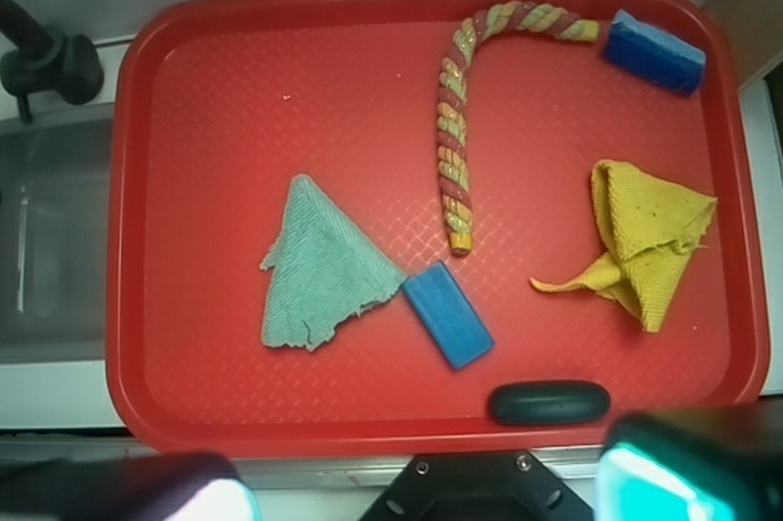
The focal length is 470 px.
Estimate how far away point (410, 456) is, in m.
0.28
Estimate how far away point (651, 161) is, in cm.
30.5
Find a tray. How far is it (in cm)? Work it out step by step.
Pixel: (201, 182)
Endpoints: (108, 229), (753, 209)
Apparent size = sqrt((753 - 108)^2 + (229 - 209)^2) = 645 px
True size: about 40.7 cm
Depth = focal length * true size / apparent size = 470 * 40.7 / 645 = 29.7 cm
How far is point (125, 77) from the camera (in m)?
0.29
